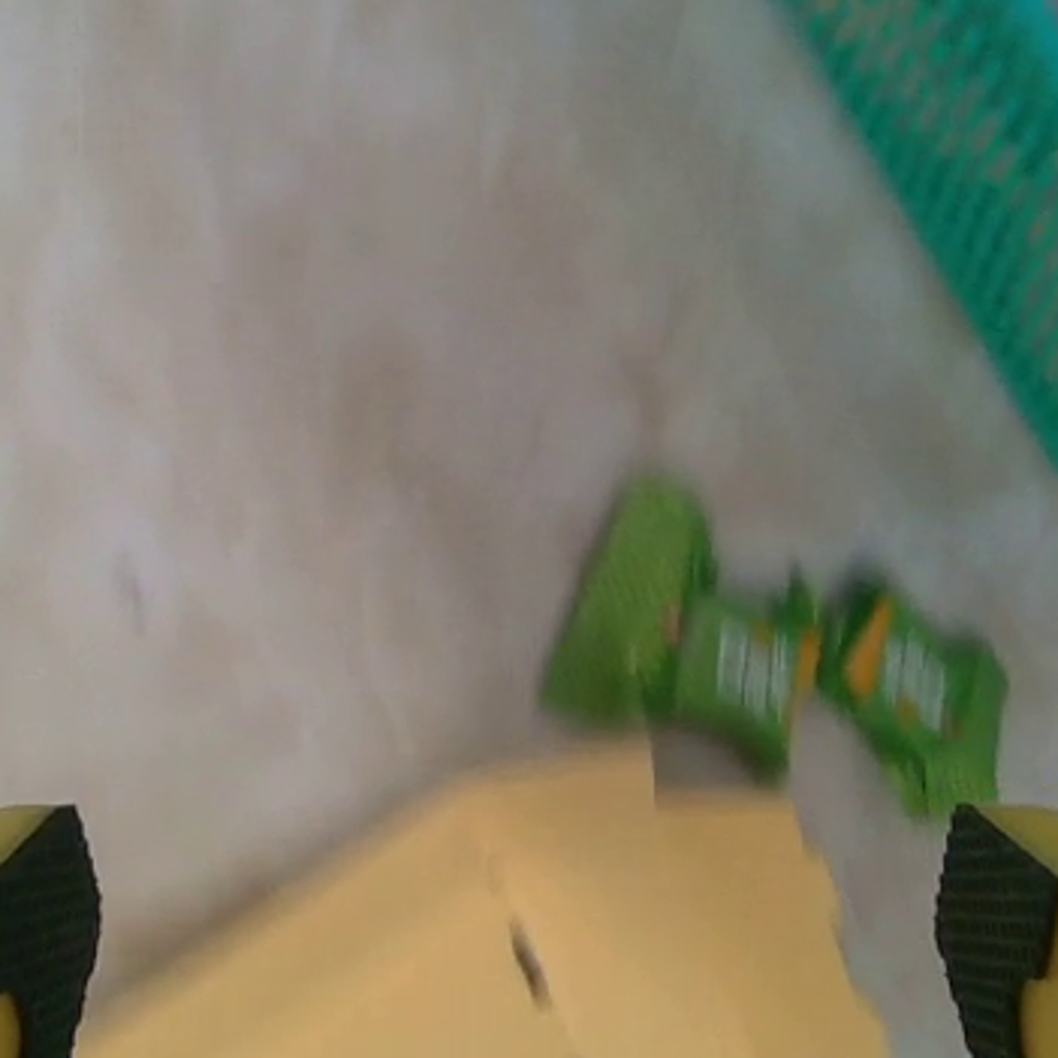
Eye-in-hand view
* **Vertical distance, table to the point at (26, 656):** 0.0 cm
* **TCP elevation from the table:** 19.9 cm
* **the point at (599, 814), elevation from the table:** 2.6 cm
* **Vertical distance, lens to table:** 28.4 cm
